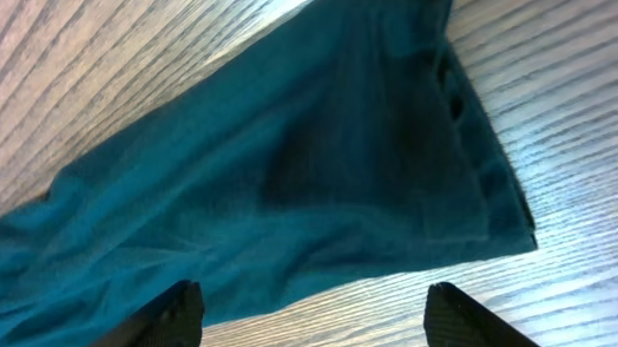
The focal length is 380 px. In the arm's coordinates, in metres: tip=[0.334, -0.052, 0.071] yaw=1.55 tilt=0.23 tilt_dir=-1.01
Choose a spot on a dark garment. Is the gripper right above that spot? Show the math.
Dark garment: at (314, 176)
Going straight down, the gripper lands at: (346, 163)
Error right in the image ≈ -0.013 m
Error up in the image ≈ -0.007 m
Image right, in the arm's axes = (cos(yaw), sin(yaw)) = (cos(1.55), sin(1.55)) = (0.021, 1.000)
Image up, in the arm's axes = (-sin(yaw), cos(yaw)) = (-1.000, 0.021)
Move = error right × image right + error up × image up = -0.013 × (0.021, 1.000) + (-0.007) × (-1.000, 0.021) = (0.007, -0.013) m
New position = tip + move = (0.334, -0.052) + (0.007, -0.013) = (0.341, -0.065) m
Length of the move = √(0.007² + (-0.013)²) = 0.015 m
Lined up (within 0.02 m)? 0.015 < 0.02, so yes
